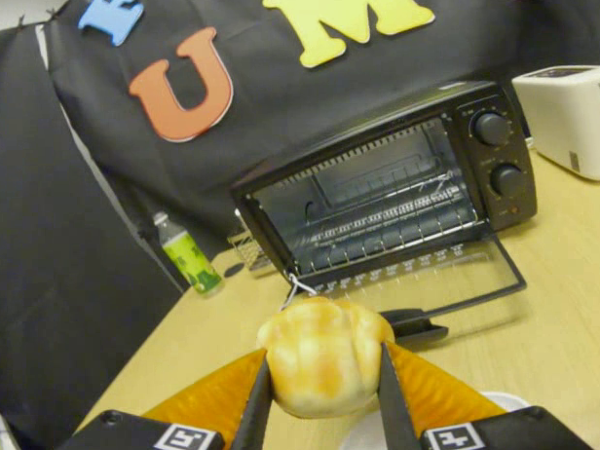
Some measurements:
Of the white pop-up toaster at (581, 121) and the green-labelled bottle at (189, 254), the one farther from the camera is the green-labelled bottle.
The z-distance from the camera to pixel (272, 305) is 442 mm.
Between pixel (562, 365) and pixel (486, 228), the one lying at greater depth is pixel (486, 228).
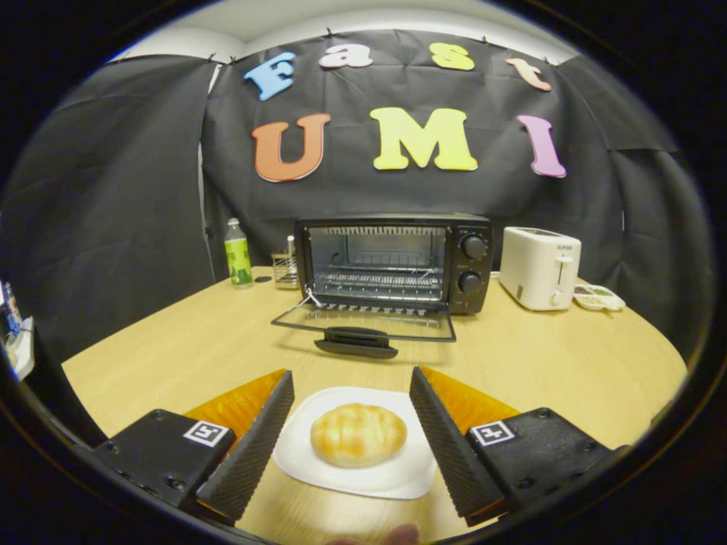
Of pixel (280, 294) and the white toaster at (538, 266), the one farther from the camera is pixel (280, 294).
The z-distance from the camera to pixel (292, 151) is 770 mm.
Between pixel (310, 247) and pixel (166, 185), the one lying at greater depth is pixel (166, 185).
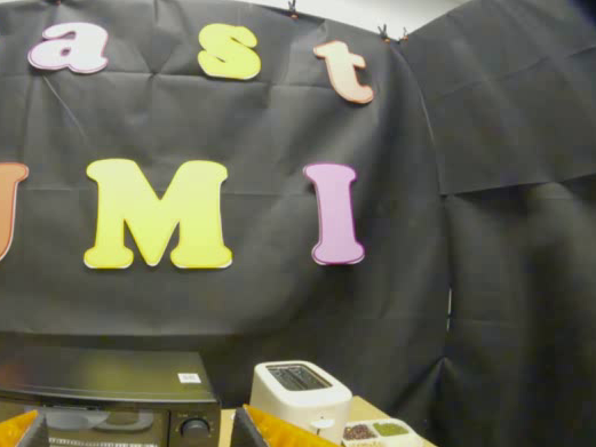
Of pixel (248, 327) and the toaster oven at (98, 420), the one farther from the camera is pixel (248, 327).
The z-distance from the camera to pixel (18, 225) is 676 mm.
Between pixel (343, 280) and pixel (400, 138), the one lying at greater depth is pixel (400, 138).
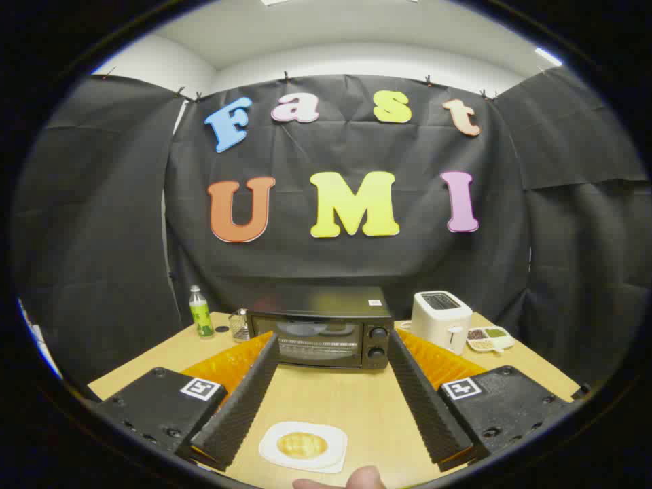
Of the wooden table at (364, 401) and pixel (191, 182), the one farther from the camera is pixel (191, 182).
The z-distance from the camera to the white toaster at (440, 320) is 427 mm.
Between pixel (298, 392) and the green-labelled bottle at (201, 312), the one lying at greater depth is the green-labelled bottle at (201, 312).
